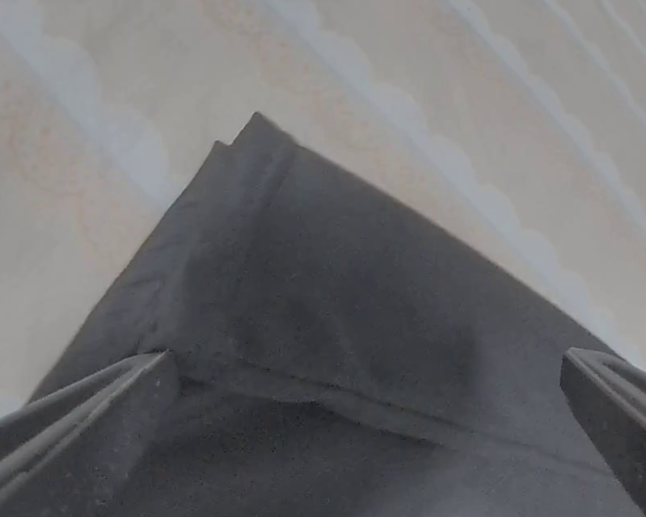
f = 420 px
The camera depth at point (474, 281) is 14.5 centimeters.
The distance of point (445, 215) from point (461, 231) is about 0.9 centimeters.
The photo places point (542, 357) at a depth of 15.3 centimeters.
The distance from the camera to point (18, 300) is 9.8 centimeters.
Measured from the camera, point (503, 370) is 14.4 centimeters away.
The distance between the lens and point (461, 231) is 15.3 centimeters.
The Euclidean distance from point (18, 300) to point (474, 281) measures 13.9 centimeters.
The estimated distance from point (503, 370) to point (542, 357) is 2.3 centimeters.
